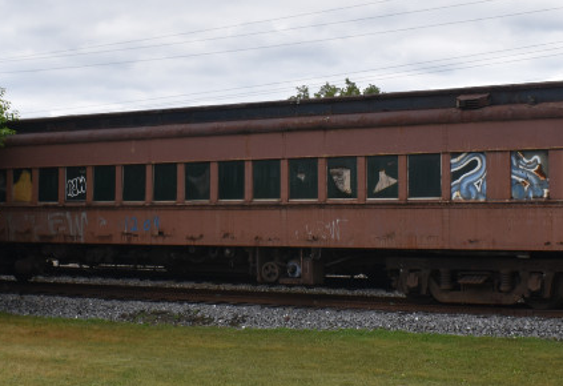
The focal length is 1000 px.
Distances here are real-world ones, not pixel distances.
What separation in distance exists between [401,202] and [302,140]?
2.16 metres

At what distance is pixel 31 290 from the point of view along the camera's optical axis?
1970 centimetres

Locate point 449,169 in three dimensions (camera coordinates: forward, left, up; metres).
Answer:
(15.10, -2.54, 0.36)

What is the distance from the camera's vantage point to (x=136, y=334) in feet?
43.9

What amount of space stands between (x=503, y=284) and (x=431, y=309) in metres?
1.18

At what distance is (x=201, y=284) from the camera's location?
20.4m

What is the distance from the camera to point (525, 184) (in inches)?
571

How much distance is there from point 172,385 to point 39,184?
39.9ft

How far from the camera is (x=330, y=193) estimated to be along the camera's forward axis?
643 inches

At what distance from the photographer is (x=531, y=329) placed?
1293 centimetres

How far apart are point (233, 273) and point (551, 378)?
11038mm

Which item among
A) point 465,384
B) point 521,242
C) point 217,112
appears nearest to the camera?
point 465,384

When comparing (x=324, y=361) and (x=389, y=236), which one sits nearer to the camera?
(x=324, y=361)

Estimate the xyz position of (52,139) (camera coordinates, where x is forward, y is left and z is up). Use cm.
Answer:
(2021, 464, 110)

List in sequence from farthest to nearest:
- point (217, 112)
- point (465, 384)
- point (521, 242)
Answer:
point (217, 112) > point (521, 242) > point (465, 384)

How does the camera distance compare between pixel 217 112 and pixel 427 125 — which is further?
pixel 217 112

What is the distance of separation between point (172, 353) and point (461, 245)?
213 inches

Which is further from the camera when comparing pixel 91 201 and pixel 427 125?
pixel 91 201

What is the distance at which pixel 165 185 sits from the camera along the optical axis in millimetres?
18379

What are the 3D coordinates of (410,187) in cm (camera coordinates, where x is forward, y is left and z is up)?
(1546, -200, 10)

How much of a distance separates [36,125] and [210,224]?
5.58 m

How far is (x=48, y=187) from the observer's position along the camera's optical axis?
20297 mm

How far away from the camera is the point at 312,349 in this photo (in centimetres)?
1172
